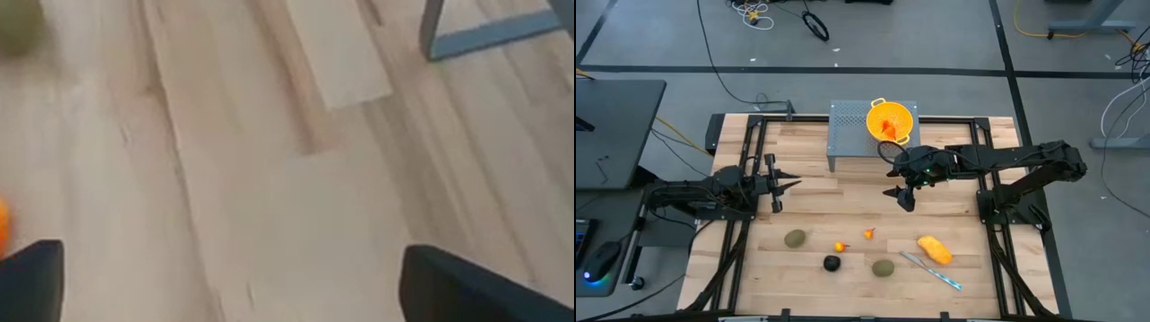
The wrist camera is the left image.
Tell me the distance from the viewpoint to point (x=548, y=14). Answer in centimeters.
42.9 cm.
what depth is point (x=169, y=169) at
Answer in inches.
15.3 in.
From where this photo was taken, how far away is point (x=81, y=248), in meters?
0.368 m.
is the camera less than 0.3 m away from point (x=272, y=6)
No.
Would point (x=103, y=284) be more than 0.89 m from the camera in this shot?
No.
